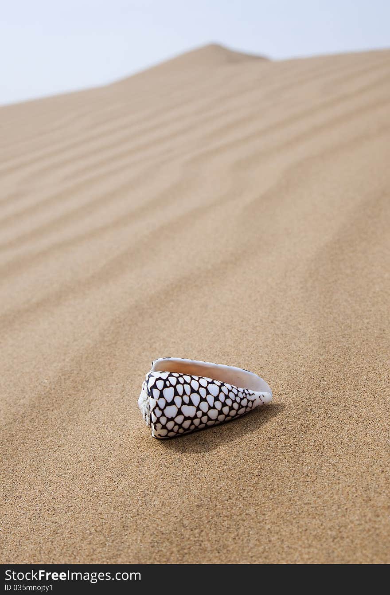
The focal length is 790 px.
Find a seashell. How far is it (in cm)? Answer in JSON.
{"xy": [203, 398], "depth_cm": 41.3}
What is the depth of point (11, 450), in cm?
43.2
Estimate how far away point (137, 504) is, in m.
0.382
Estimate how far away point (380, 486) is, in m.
0.370
